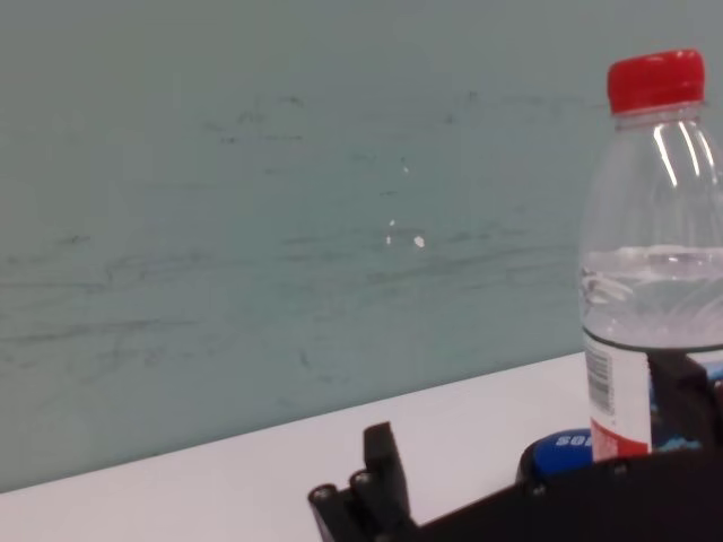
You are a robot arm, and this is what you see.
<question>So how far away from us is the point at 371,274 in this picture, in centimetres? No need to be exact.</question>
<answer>I'd estimate 53 centimetres.</answer>
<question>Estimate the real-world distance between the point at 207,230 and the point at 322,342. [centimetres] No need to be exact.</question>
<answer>Close to 12 centimetres.</answer>
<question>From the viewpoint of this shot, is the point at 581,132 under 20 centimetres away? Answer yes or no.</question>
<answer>No.</answer>
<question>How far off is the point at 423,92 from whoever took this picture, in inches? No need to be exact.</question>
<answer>The camera is 20 inches from the point at 423,92.</answer>
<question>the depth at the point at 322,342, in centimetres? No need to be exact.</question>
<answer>Roughly 53 centimetres from the viewpoint.</answer>
